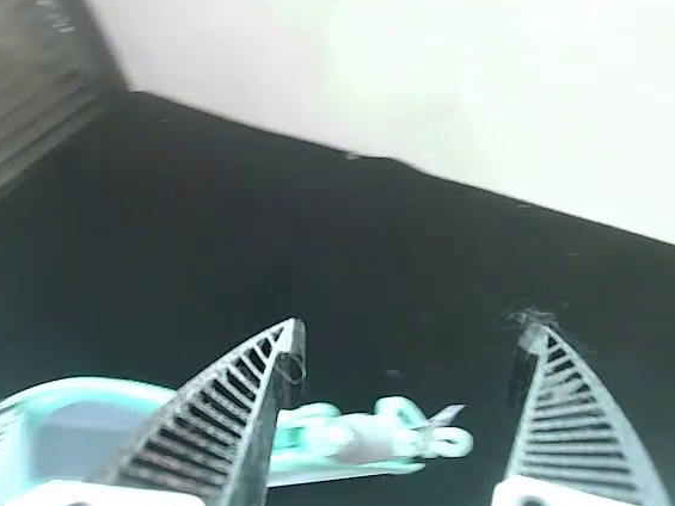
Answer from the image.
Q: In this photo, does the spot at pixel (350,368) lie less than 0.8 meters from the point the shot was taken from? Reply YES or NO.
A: YES
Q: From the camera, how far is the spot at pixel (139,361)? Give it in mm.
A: 432 millimeters.
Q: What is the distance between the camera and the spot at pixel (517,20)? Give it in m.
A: The camera is 0.356 meters from the spot at pixel (517,20).
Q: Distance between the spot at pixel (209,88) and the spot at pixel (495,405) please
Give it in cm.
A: ~44.7 centimeters
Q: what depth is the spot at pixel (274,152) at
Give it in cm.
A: 56.4 centimeters or so.
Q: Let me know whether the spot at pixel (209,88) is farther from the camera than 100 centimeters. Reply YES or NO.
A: NO
